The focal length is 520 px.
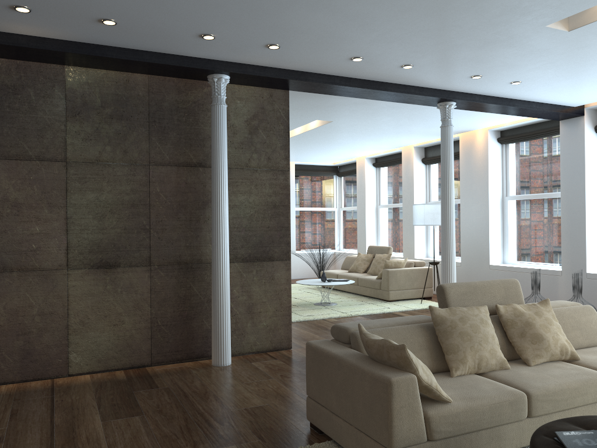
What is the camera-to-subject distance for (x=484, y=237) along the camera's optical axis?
29.5 feet

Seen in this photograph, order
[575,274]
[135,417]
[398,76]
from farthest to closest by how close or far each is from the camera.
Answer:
[575,274], [398,76], [135,417]

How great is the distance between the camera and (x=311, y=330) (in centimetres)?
682

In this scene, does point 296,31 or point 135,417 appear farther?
point 296,31

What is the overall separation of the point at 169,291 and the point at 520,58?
417cm

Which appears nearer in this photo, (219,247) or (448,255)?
(219,247)

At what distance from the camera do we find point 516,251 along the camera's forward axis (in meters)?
8.81

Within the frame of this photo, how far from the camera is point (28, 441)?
3.36m

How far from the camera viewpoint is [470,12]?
3946mm

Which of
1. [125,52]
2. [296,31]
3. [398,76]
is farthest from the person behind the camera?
[398,76]

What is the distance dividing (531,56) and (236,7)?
2.96 meters

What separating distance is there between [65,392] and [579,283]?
6.73m

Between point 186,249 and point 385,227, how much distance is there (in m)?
7.69

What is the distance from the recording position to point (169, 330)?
17.1 feet

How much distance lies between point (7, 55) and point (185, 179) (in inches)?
74.0

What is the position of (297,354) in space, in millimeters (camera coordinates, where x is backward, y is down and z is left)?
(-5572, 1404, 16)

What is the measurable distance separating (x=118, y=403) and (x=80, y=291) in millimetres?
1272

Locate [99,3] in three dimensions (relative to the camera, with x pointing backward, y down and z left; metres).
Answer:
(-3.71, -1.58, 1.43)

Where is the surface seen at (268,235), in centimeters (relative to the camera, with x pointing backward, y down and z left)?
(-568, 13, 33)

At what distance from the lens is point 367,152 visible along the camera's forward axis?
1154cm

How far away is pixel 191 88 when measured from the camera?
210 inches

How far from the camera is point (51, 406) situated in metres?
4.01

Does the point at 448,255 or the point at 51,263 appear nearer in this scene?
the point at 51,263
